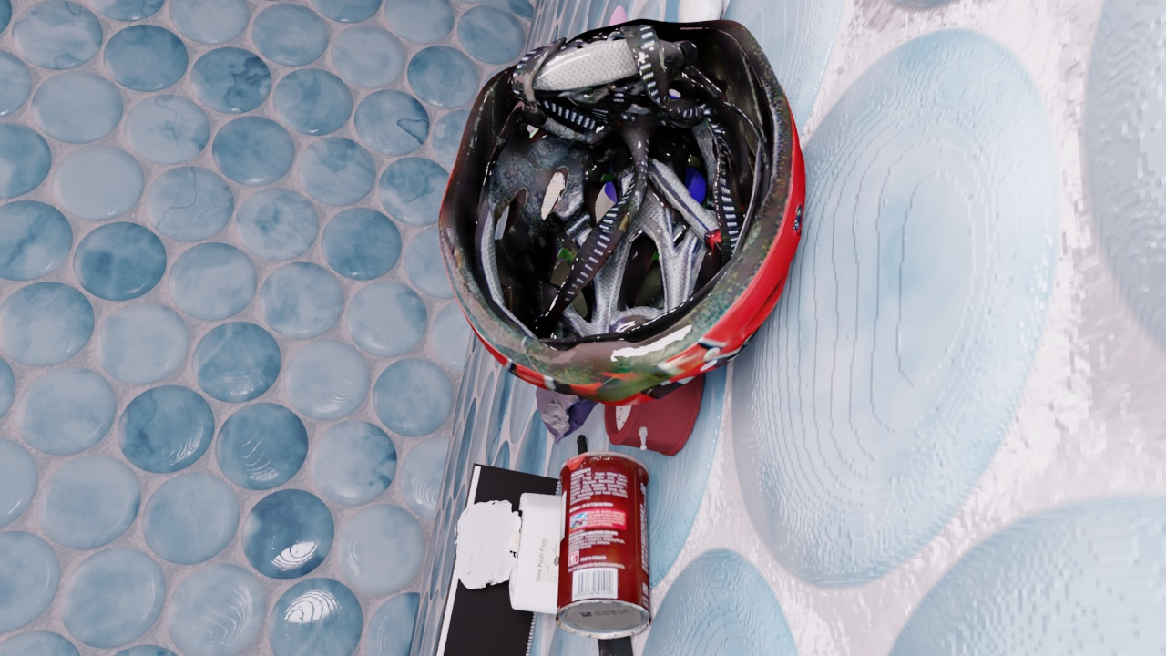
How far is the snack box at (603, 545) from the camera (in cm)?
63.1
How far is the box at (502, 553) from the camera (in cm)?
84.0
